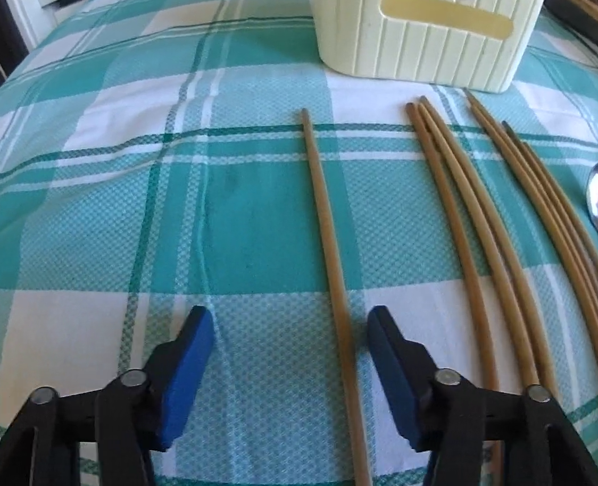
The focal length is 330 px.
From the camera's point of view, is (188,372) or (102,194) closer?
(188,372)

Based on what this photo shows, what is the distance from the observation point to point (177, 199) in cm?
14.9

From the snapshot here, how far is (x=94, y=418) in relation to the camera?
6.3 centimetres

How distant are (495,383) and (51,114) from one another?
0.327 metres

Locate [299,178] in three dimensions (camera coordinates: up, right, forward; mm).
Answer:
(31, 0, 156)

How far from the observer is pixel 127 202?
14.8 centimetres

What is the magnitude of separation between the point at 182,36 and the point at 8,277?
9.39 inches

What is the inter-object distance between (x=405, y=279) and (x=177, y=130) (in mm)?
146

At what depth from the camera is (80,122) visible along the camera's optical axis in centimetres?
18.2

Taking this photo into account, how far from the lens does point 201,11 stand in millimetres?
271

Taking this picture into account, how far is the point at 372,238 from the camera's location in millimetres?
140

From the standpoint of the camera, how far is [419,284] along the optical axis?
0.130m

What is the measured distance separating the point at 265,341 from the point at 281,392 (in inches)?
0.79

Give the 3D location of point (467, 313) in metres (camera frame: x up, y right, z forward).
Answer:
(-0.030, 0.070, 0.123)

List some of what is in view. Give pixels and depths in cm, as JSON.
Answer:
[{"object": "cream ribbed utensil holder", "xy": [428, 11], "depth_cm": 15.1}, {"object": "checked tablecloth", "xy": [130, 197], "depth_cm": 14.9}]

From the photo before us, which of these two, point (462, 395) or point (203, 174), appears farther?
point (203, 174)

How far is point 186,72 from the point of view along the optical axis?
0.672 ft

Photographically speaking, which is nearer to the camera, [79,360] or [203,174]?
[79,360]
